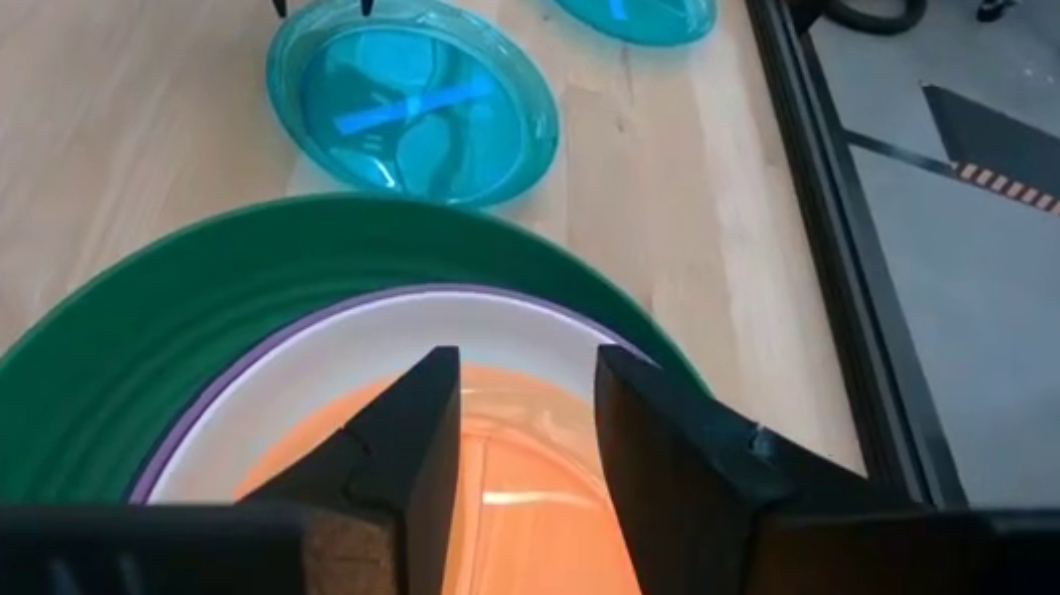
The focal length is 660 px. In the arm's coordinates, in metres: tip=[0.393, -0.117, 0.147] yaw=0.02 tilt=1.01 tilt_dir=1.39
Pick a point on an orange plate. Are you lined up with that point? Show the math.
Orange plate: pixel (523, 481)
Going straight down, the gripper lands at: (360, 555)
Offset right in the image ≈ 0.041 m
Offset up in the image ≈ 0.014 m
Image right, in the arm's axes = (cos(yaw), sin(yaw)) = (cos(0.02), sin(0.02)) = (1.000, 0.020)
Image up, in the arm's axes = (-sin(yaw), cos(yaw)) = (-0.020, 1.000)
Move = offset right * image right + offset up * image up = 0.041 * (1.000, 0.020) + 0.014 * (-0.020, 1.000) = (0.041, 0.015) m
Goal = tip + move = (0.393, -0.117) + (0.041, 0.015) = (0.434, -0.102) m
Distance to move = sqrt(0.041^2 + 0.015^2) = 0.044 m
Lined up (within 0.02 m)? 0.044 >= 0.02, so no
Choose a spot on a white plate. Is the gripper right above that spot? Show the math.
White plate: pixel (276, 397)
Going straight down, the gripper lands at: (360, 555)
Offset right in the image ≈ -0.038 m
Offset up in the image ≈ 0.028 m
Image right, in the arm's axes = (cos(yaw), sin(yaw)) = (cos(0.02), sin(0.02)) = (1.000, 0.020)
Image up, in the arm's axes = (-sin(yaw), cos(yaw)) = (-0.020, 1.000)
Move = offset right * image right + offset up * image up = -0.038 * (1.000, 0.020) + 0.028 * (-0.020, 1.000) = (-0.039, 0.027) m
Goal = tip + move = (0.393, -0.117) + (-0.039, 0.027) = (0.354, -0.090) m
Distance to move = sqrt((-0.039)^2 + 0.027^2) = 0.047 m
Lined up (within 0.02 m)? 0.047 >= 0.02, so no
